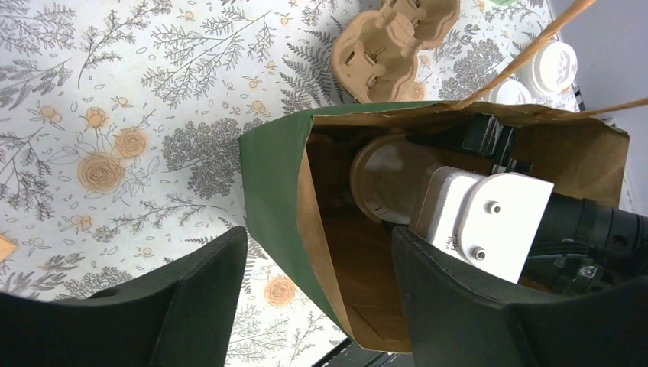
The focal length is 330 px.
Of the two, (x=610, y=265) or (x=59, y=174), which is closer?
(x=610, y=265)

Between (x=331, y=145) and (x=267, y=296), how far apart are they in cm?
20.0

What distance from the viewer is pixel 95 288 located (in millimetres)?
334

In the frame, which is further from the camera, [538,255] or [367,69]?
[367,69]

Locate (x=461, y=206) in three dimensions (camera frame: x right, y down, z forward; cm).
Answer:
(5.6, 0.8, 13.5)

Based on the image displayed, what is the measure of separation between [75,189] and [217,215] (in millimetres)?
139

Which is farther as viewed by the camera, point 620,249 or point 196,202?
point 196,202

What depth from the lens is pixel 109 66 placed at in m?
0.329

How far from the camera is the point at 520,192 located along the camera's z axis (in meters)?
0.132

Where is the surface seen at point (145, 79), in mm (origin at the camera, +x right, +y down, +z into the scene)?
(-189, -113, 342)

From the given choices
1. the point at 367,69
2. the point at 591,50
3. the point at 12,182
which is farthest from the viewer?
the point at 591,50

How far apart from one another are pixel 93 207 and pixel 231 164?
14.4 centimetres

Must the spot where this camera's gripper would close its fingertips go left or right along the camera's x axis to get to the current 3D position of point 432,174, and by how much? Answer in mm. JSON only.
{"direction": "right", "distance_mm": 51}

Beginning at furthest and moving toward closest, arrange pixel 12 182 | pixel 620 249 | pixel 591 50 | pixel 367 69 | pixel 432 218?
1. pixel 591 50
2. pixel 367 69
3. pixel 12 182
4. pixel 620 249
5. pixel 432 218

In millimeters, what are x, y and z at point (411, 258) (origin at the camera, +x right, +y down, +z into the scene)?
(30, 25, 114)

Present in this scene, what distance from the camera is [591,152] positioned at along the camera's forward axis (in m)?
0.225

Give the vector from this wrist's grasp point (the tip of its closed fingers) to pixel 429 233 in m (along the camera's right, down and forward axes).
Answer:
(0.046, 0.001, -0.010)

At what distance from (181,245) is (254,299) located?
108 mm

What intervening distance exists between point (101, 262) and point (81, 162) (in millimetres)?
104

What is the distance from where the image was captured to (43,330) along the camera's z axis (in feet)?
0.146

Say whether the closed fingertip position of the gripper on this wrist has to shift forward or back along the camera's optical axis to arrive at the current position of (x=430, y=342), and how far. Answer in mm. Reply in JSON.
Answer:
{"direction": "back", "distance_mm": 55}

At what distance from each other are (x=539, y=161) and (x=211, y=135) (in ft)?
1.050

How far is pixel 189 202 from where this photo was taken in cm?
36.5

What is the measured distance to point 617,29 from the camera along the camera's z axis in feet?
1.881

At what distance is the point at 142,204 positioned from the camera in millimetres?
347

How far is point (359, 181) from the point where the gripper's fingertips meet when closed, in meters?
0.157

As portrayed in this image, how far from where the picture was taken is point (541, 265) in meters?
0.184
